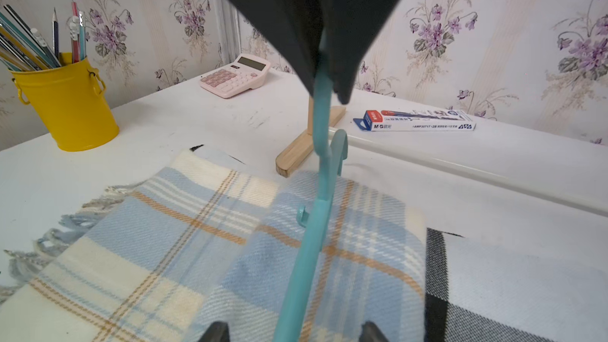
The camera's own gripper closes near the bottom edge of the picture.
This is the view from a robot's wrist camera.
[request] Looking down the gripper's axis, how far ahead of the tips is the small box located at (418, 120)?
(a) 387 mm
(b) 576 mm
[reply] (a)
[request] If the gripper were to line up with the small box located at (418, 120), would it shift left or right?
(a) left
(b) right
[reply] (b)
